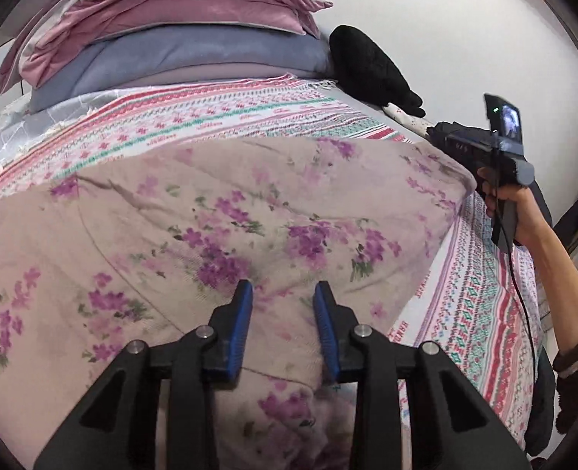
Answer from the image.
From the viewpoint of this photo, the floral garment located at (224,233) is 127 mm away.
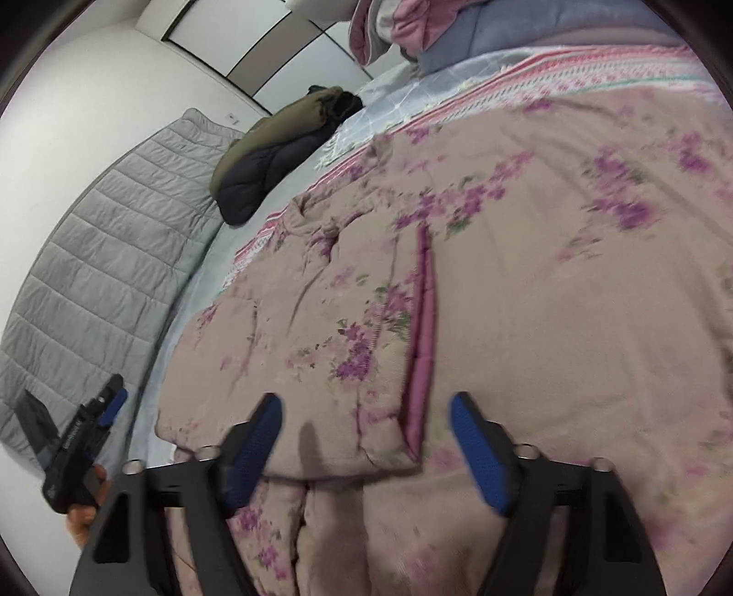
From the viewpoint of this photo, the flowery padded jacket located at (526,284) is 129 mm away.
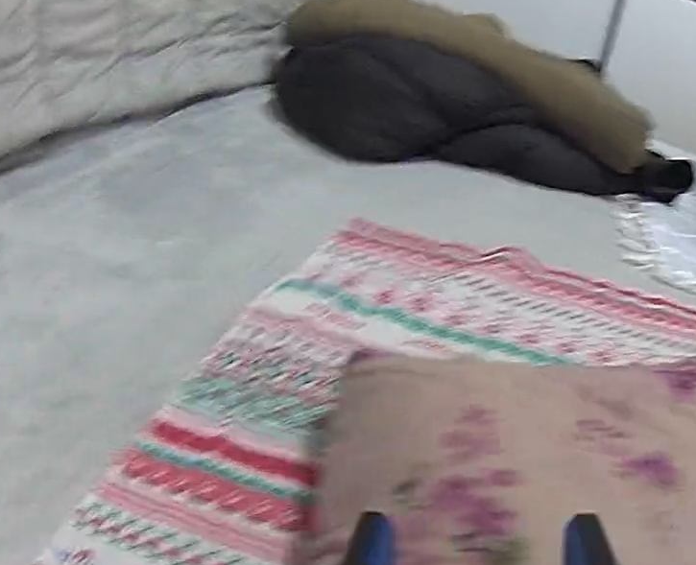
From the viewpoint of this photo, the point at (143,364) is 329 mm away.
